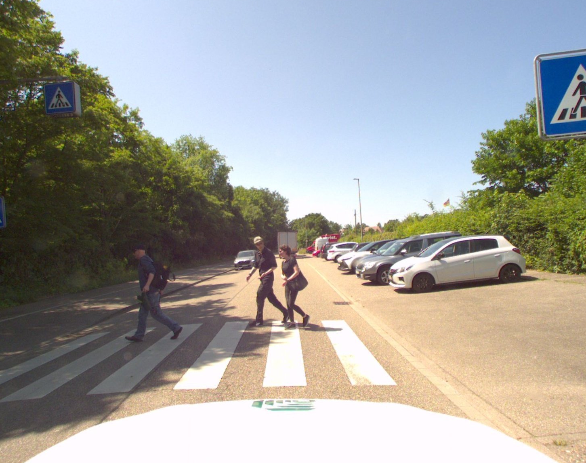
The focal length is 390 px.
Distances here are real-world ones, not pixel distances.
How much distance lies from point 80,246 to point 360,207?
29.7m

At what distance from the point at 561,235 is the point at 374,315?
7.24m

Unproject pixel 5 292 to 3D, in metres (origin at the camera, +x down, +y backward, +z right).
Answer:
(2.15, -13.38, -10.20)

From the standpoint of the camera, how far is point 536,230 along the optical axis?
45.0 ft

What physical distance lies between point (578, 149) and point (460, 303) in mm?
13660

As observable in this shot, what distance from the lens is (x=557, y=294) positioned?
8830 millimetres

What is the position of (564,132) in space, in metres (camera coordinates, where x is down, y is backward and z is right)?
(-0.93, -3.94, 2.61)

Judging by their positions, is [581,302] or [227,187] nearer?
[581,302]

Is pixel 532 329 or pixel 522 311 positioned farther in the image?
pixel 522 311

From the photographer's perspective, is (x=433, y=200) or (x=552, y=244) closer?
(x=552, y=244)

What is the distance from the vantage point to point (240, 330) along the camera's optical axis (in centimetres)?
725

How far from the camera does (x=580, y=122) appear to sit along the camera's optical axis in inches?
155

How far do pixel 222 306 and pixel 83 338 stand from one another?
3.83 metres

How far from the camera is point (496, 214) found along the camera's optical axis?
1528 cm

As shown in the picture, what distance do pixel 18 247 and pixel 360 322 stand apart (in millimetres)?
14175

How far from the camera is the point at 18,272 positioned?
1485 cm

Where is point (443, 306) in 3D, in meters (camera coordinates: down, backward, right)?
(1.67, -8.81, 3.32)

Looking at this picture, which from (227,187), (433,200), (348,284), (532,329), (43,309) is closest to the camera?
(532,329)

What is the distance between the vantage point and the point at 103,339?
291 inches

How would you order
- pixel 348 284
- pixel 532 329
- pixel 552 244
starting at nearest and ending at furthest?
1. pixel 532 329
2. pixel 552 244
3. pixel 348 284

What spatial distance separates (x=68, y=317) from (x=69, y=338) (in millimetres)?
2642

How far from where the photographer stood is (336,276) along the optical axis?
19.3 m

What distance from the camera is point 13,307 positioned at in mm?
12280
